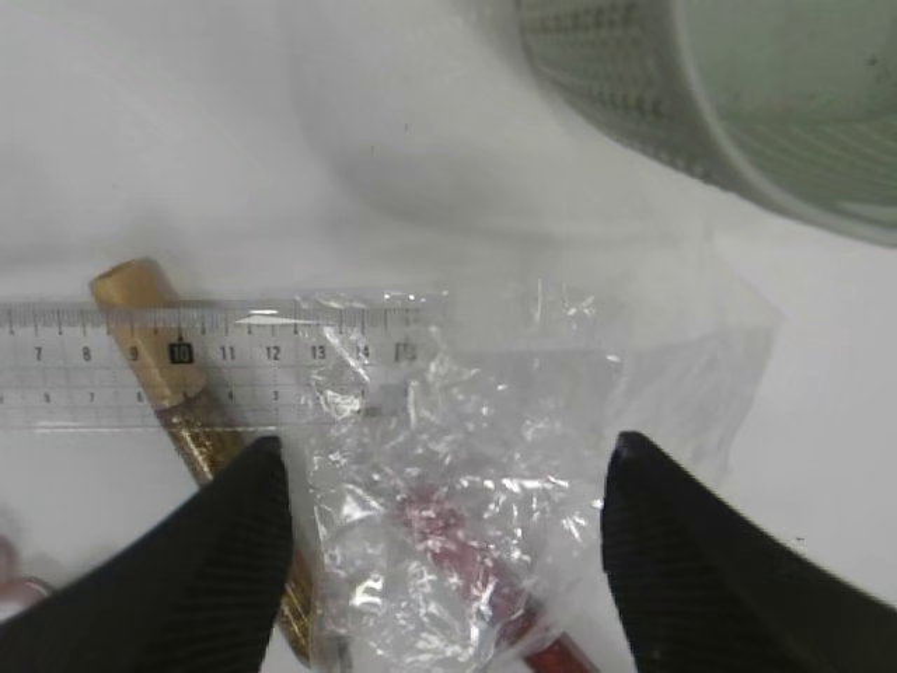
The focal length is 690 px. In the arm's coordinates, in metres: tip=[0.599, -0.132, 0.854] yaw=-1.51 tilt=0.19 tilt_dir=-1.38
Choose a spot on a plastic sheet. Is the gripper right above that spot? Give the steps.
Plastic sheet: pixel (477, 461)
Spot straight below the gripper: (408, 355)
Gap right in the image ≈ 0.021 m
Gap up in the image ≈ -0.043 m
Image right, in the arm's axes = (cos(yaw), sin(yaw)) = (cos(-1.51), sin(-1.51)) = (0.061, -0.998)
Image up, in the arm's axes = (-sin(yaw), cos(yaw)) = (0.998, 0.061)
Move = gap right × image right + gap up × image up = 0.021 × (0.061, -0.998) + (-0.043) × (0.998, 0.061) = (-0.042, -0.024) m
Target = tip + move = (0.599, -0.132) + (-0.042, -0.024) = (0.557, -0.156) m
Distance to move = √((-0.042)² + (-0.024)²) = 0.048 m
Lined up (within 0.02 m)? 0.048 ≥ 0.02, so no
